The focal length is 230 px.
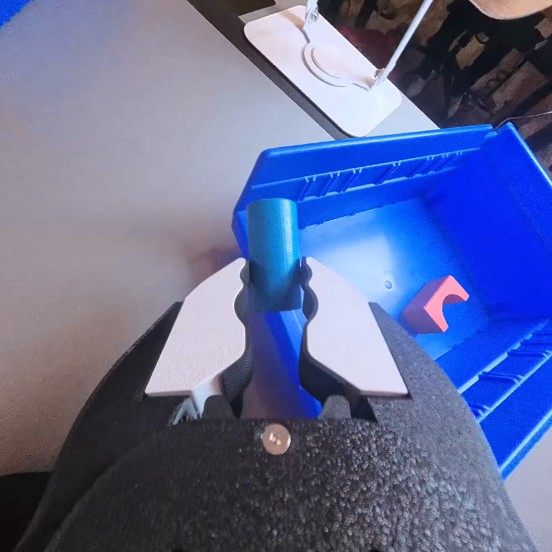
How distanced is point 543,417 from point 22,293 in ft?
1.17

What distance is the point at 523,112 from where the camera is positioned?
125.3 cm

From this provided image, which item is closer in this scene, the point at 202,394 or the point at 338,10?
the point at 202,394

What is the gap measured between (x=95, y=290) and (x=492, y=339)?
38.4 centimetres

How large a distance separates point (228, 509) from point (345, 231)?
0.26 m

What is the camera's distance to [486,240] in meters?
0.28

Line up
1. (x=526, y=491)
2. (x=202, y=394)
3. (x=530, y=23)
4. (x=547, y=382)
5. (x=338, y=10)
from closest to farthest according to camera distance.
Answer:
1. (x=202, y=394)
2. (x=547, y=382)
3. (x=526, y=491)
4. (x=530, y=23)
5. (x=338, y=10)

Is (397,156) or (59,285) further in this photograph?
(397,156)

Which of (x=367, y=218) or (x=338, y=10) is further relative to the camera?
(x=338, y=10)

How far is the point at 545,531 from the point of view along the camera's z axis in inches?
9.02

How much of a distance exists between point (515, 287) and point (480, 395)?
16.8 cm

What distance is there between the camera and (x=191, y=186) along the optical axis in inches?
9.18

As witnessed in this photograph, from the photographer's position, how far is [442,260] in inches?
11.70

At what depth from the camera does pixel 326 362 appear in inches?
2.75

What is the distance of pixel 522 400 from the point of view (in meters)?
0.16

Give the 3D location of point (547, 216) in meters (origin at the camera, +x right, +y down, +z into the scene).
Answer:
(0.270, -0.060, 0.230)

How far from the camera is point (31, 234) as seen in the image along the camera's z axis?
0.18 metres

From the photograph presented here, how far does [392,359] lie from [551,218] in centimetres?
29.5

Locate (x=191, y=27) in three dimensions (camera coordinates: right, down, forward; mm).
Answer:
(-107, -316, 296)

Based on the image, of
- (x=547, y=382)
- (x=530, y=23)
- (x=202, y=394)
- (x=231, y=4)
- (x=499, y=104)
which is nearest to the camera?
(x=202, y=394)

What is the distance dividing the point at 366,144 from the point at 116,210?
0.704ft

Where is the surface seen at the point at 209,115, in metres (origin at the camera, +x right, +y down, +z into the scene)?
(-0.075, -0.183, 0.265)

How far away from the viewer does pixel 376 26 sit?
182.3 centimetres
